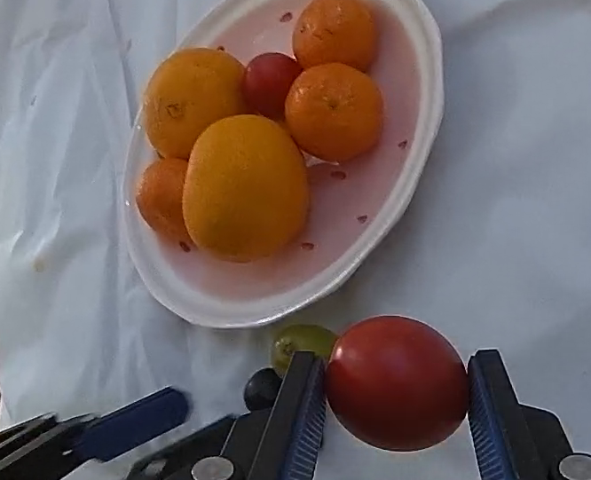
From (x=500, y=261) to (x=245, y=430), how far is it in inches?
4.97

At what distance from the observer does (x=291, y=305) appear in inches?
8.62

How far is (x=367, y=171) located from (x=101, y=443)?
16.9cm

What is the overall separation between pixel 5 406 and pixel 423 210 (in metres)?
0.36

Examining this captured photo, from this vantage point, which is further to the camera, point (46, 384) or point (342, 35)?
point (46, 384)

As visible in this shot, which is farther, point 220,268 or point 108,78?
point 108,78

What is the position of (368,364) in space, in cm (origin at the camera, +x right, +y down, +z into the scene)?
(1.5, 2.6, 11.3)

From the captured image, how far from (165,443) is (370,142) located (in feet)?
0.58

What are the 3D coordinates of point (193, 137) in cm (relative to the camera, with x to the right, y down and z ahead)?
(-5.2, -5.0, 26.9)

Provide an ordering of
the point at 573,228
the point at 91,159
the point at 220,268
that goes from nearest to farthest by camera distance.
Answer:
the point at 573,228
the point at 220,268
the point at 91,159

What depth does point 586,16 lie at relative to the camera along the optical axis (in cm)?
18.4

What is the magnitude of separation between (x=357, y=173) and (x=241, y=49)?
4.82 inches

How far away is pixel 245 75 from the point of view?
265mm

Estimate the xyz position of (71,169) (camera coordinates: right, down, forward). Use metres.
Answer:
(-0.162, -0.048, 0.368)

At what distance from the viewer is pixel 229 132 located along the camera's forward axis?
0.23 meters

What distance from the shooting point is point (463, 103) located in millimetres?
213

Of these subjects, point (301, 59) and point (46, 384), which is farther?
point (46, 384)

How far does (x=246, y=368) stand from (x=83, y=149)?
8.28 inches

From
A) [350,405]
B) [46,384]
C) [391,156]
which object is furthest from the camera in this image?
[46,384]

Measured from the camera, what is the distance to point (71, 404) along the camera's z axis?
1.008 feet

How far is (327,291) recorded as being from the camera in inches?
8.27

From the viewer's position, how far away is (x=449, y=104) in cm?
21.7

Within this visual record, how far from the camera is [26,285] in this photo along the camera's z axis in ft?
1.21
